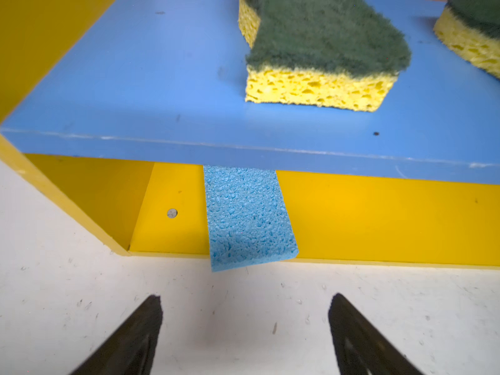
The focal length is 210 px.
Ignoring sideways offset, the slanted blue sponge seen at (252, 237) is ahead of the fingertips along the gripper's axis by 8.4 centimetres.
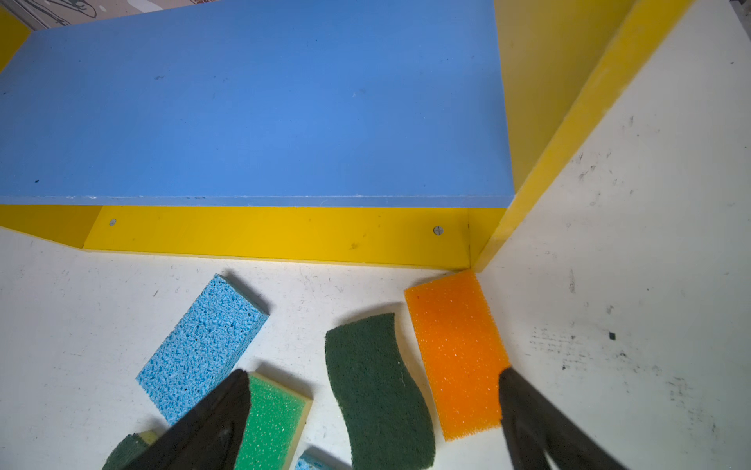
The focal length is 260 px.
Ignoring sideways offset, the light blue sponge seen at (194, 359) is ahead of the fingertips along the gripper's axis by 12.1 centimetres.
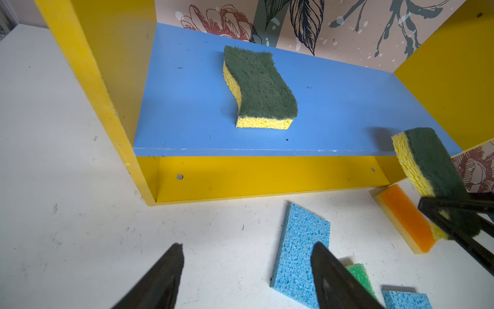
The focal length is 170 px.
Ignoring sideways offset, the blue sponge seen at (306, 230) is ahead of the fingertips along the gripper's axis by 13.6 centimetres.
